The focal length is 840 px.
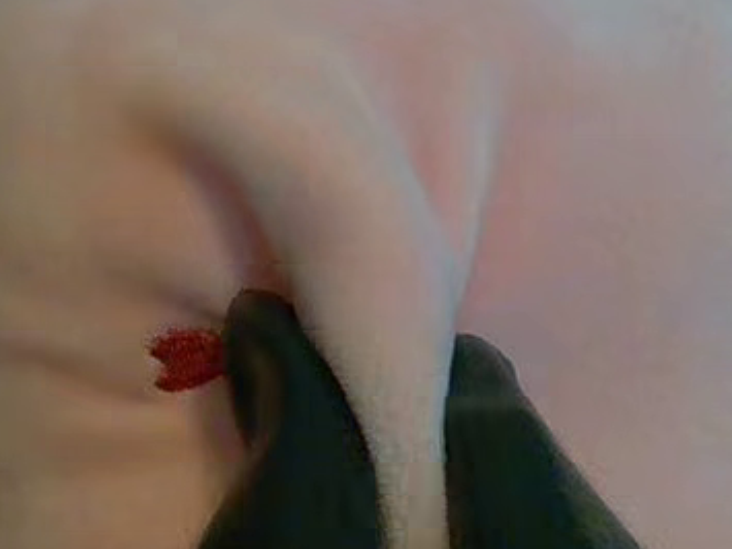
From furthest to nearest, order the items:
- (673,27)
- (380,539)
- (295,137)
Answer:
(673,27) → (295,137) → (380,539)

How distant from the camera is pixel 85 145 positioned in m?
0.111

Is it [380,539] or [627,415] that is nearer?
[380,539]

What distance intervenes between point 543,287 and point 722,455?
0.098 feet

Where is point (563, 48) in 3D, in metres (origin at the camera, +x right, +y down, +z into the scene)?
(0.028, -0.032, 0.122)

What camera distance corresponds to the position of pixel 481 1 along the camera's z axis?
0.408 ft

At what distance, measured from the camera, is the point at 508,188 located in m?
0.113

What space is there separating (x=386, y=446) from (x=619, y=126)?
67 mm

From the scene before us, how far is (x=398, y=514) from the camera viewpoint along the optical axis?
71mm

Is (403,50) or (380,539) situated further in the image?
(403,50)

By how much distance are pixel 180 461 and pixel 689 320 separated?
6.8cm

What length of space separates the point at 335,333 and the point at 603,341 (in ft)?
0.139

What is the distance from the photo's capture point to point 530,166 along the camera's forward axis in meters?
0.115

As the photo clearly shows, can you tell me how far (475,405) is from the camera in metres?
0.077

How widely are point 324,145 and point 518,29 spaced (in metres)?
0.042

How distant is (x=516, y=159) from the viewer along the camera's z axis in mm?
114

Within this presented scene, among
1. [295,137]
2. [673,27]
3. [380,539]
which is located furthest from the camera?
[673,27]

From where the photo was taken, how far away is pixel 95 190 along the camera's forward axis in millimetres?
109

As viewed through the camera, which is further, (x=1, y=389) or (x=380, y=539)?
(x=1, y=389)

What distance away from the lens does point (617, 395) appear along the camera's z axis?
107mm

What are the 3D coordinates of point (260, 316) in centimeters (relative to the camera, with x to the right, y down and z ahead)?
(-1.2, 0.5, 9.5)

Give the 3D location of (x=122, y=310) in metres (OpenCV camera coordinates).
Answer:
(-0.031, 0.005, 0.107)
